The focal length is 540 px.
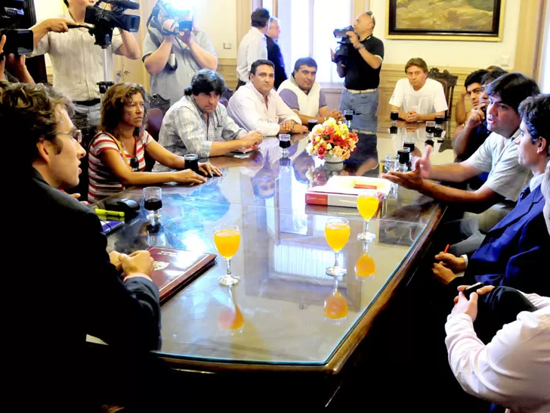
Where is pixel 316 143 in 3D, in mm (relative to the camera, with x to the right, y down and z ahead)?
(215, -329, 2824)

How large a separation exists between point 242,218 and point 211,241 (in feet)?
0.86

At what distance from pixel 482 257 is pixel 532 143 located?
433 mm

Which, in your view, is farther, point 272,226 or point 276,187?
point 276,187

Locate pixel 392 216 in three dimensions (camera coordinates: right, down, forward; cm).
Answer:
(45, 4, 205)

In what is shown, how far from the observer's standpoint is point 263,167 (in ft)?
9.37

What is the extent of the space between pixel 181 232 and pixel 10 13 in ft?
5.21

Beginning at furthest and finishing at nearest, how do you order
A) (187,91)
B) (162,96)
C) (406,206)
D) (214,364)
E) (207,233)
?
(162,96), (187,91), (406,206), (207,233), (214,364)

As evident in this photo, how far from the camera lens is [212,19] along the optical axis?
684 centimetres

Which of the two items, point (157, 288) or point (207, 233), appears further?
point (207, 233)

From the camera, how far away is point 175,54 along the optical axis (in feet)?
14.7

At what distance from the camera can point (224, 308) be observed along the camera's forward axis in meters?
1.34

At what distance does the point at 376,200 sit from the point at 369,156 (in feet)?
4.45

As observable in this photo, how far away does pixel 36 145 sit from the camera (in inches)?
47.5

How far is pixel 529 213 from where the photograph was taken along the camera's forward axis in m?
1.66

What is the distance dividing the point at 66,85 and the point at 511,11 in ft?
15.1

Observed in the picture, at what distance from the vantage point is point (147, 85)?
23.3ft

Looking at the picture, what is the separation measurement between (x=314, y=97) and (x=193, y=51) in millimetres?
1109

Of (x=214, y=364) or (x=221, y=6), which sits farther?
(x=221, y=6)

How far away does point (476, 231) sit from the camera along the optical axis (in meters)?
2.57

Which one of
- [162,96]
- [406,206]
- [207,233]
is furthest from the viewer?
[162,96]

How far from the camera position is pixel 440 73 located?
5.58 meters

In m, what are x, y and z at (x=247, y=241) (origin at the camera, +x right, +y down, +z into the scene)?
(-0.09, 0.11, 1.76)
